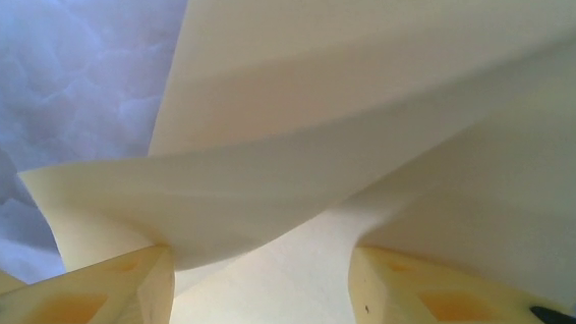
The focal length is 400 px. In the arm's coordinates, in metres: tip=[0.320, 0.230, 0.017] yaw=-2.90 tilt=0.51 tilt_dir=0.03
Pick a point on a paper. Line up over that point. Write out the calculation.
Paper: at (376, 6)
Where the gripper would land: (273, 253)
Error right in the picture ≈ 0.019 m
Error up in the picture ≈ 0.059 m
Picture right, in the arm's axes = (cos(yaw), sin(yaw)) = (cos(-2.90), sin(-2.90)) = (-0.971, -0.239)
Picture up, in the arm's axes = (-sin(yaw), cos(yaw)) = (0.239, -0.971)
Move = error right · picture right + error up · picture up = 0.019 · (-0.971, -0.239) + 0.059 · (0.239, -0.971) = (-0.004, -0.062) m
New position = tip + move = (0.320, 0.230) + (-0.004, -0.062) = (0.316, 0.168) m
Distance to move = √((-0.004)² + (-0.062)²) = 0.062 m
Lined up before moving (within 0.02 m)? 0.062 ≥ 0.02, so no
